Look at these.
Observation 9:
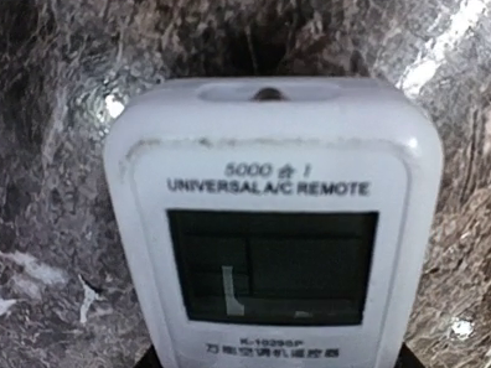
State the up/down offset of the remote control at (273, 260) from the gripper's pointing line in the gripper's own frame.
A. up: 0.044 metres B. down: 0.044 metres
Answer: A
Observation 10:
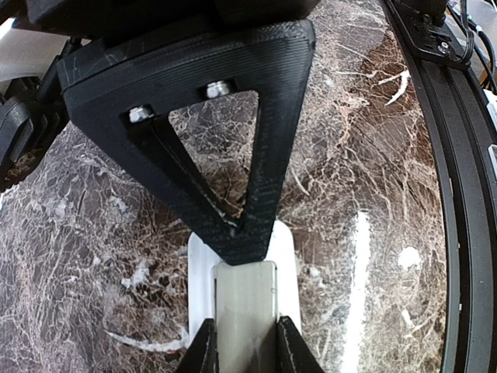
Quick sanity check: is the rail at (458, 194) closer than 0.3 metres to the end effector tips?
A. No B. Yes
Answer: B
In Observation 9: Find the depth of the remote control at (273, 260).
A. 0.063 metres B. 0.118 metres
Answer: A
